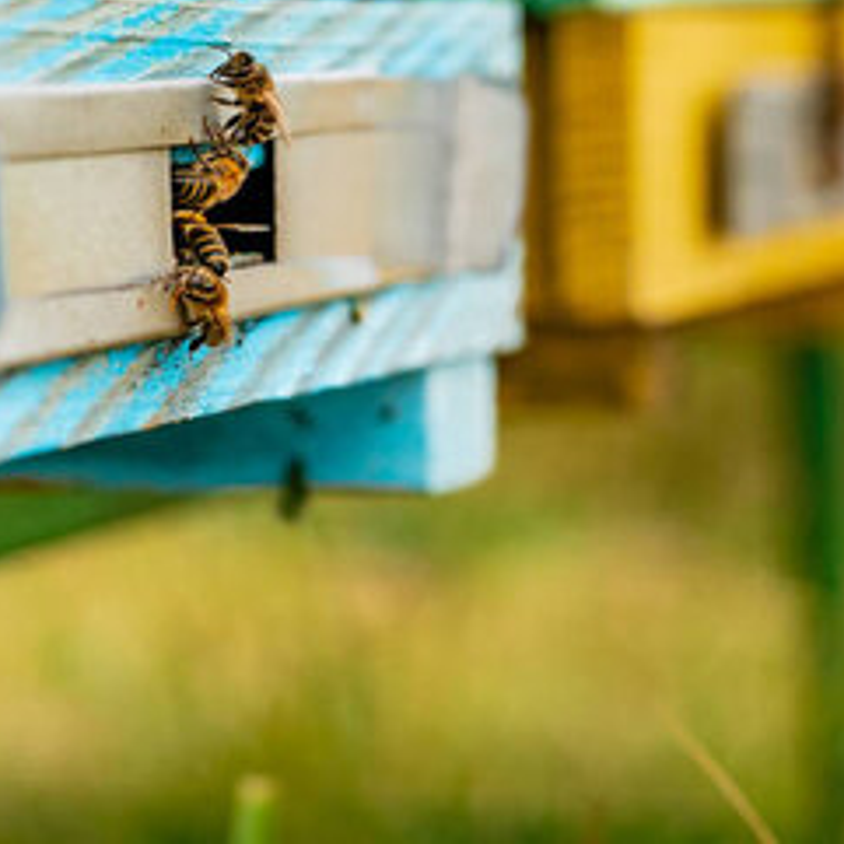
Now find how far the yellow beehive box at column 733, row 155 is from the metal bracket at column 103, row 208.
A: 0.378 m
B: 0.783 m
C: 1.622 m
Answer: A: 0.378 m
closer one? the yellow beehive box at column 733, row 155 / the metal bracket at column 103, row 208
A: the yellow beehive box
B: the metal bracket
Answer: B: the metal bracket
